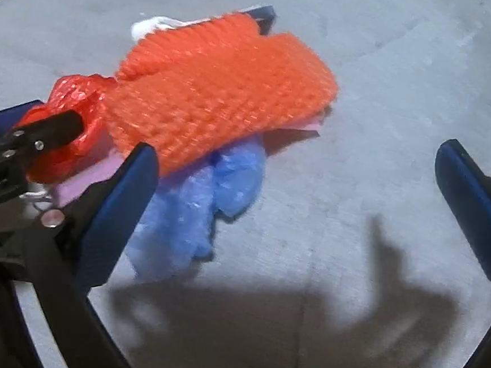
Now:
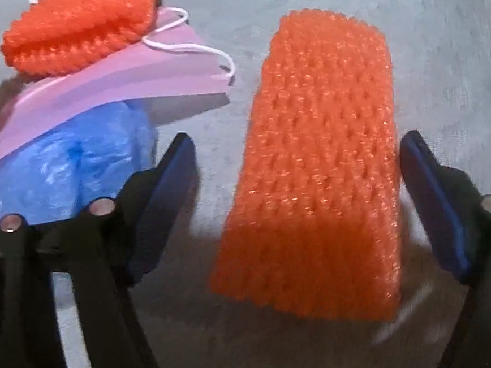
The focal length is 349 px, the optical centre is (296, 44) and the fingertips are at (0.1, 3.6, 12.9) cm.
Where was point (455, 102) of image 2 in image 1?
[488, 139]
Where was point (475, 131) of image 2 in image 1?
out of view
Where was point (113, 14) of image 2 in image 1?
[230, 57]
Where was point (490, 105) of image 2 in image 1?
out of view
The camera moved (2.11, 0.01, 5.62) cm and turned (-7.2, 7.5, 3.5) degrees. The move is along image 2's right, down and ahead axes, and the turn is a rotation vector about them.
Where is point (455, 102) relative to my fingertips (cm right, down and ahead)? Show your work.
In image 1: (488, 139)
Lens distortion: too large to triangulate
Depth: about 15.3 cm
Right of the camera: about 7.6 cm
Down from the camera: about 2.8 cm
Offset = (right, down, depth) - fingertips = (7.6, 2.8, 15.3) - (0.1, 3.6, 12.9) = (7.5, -0.8, 2.4) cm
Between the fingers? no
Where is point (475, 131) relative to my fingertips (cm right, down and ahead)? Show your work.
In image 1: out of view, so can't triangulate
Depth: about 13.9 cm
Right of the camera: about 8.1 cm
Down from the camera: about 3.9 cm
Offset = (right, down, depth) - fingertips = (8.1, 3.9, 13.9) - (0.1, 3.6, 12.9) = (8.0, 0.3, 1.0) cm
Between the fingers? no
